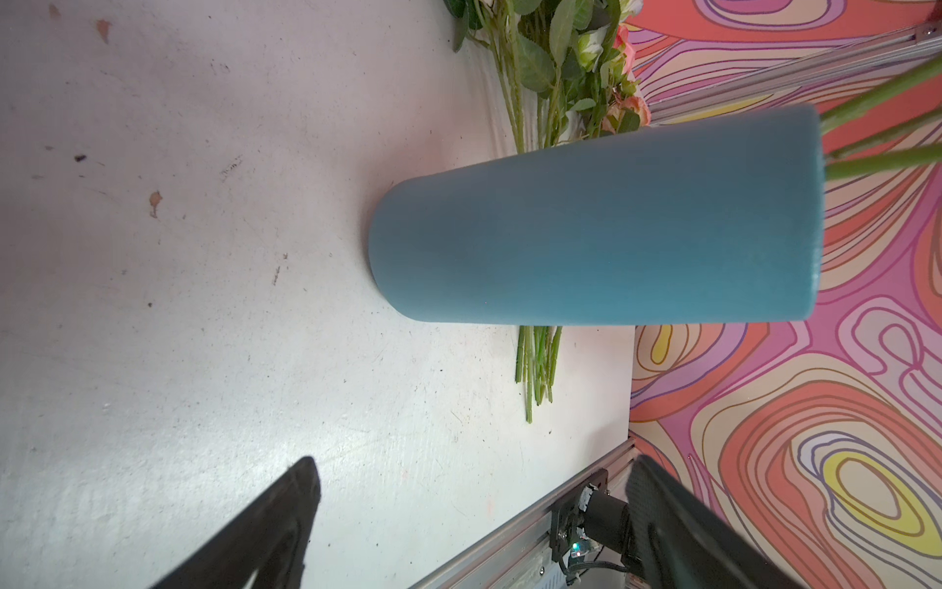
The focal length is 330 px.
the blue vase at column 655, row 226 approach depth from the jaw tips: 5 centimeters
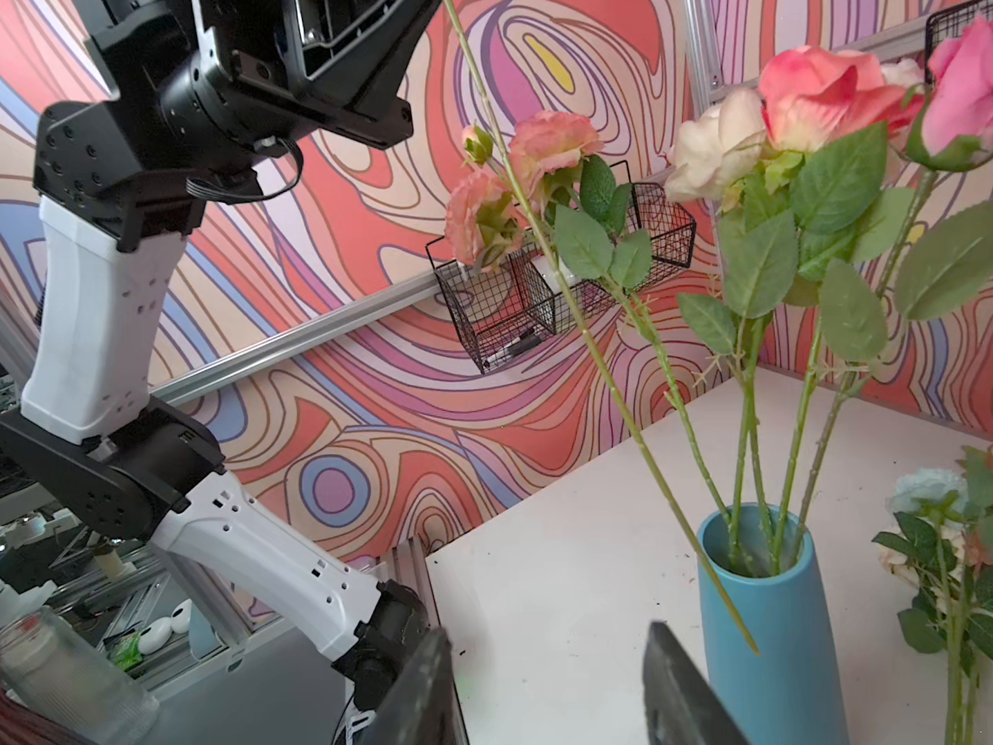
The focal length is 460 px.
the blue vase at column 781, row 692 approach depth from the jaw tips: 13 centimeters
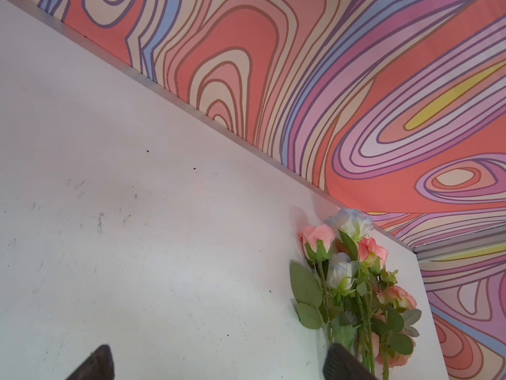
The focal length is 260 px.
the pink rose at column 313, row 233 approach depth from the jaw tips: 30 centimeters
